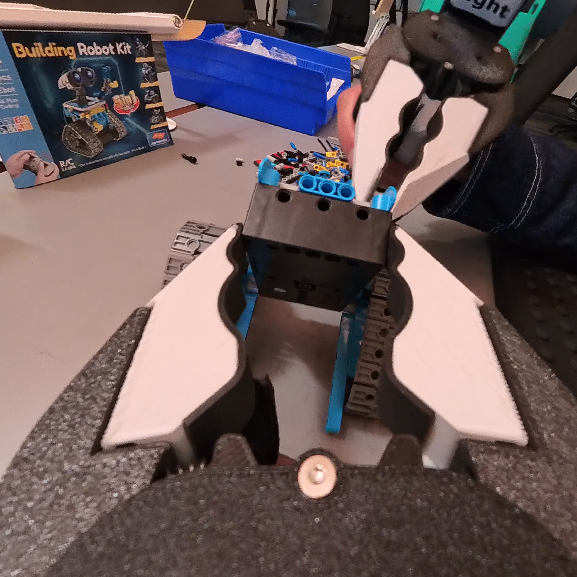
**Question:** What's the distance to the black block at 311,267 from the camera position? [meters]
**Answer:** Roughly 0.142 m

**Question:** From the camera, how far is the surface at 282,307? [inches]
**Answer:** Roughly 10.8 in

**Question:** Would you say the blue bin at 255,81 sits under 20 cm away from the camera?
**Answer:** No

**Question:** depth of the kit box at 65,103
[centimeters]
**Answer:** Roughly 33.9 cm

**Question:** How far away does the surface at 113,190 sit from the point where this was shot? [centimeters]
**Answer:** Roughly 36.0 cm

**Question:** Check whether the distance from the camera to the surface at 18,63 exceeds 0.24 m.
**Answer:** Yes

